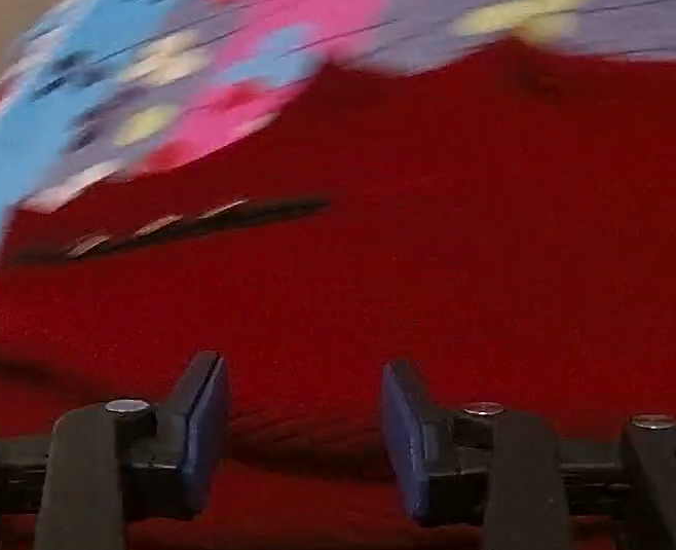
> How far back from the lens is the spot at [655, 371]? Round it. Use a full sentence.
The distance between the lens and the spot at [655, 371] is 21 centimetres.
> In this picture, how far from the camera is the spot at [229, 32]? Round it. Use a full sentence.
The camera's distance to the spot at [229, 32] comes out to 56 centimetres.
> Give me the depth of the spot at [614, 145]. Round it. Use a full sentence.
From the viewpoint of this photo, the spot at [614, 145] is 30 centimetres away.
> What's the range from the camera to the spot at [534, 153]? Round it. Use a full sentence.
From the look of it, the spot at [534, 153] is 32 centimetres from the camera.
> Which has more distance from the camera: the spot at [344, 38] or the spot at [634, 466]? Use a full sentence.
Of the spot at [634, 466] and the spot at [344, 38], the more remote from the camera is the spot at [344, 38].
